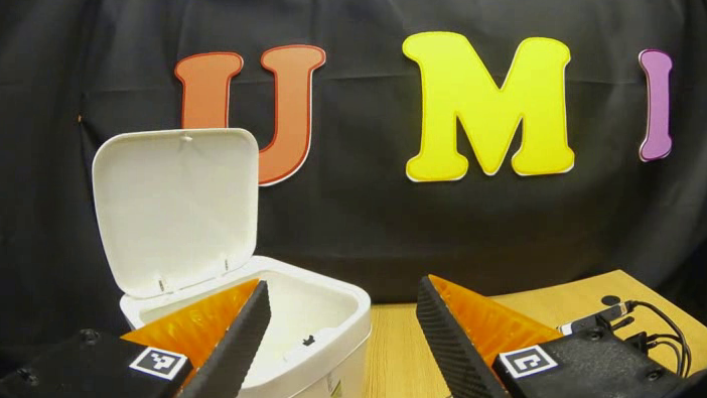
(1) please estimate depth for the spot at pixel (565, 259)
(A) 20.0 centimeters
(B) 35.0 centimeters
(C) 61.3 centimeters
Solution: (C) 61.3 centimeters
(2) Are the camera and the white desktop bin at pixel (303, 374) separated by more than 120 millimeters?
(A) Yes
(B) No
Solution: (A) Yes
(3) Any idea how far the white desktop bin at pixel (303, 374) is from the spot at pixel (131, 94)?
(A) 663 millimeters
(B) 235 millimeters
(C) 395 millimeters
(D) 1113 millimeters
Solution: (A) 663 millimeters
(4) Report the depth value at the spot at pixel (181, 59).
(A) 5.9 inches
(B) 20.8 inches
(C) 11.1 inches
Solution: (B) 20.8 inches
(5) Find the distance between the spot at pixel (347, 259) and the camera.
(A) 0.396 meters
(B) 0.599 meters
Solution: (B) 0.599 meters
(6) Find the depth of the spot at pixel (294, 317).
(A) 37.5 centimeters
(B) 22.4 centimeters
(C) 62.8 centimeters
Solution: (A) 37.5 centimeters
